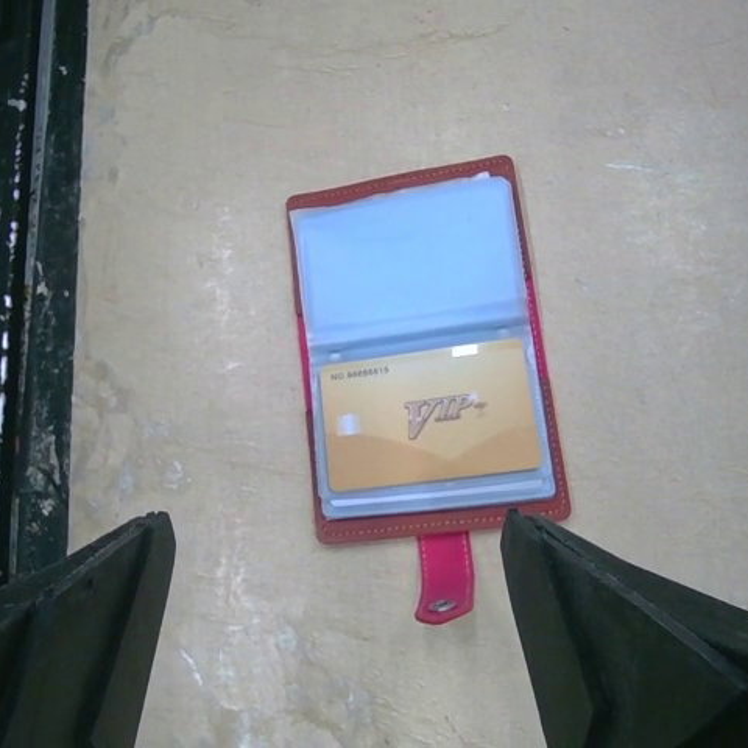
Width across the yellow card @ (429, 413), please.
Answer:
5.3 centimeters.
What is the real-world size of the yellow card @ (429, 413) at its longest?
Answer:
8.5 centimeters.
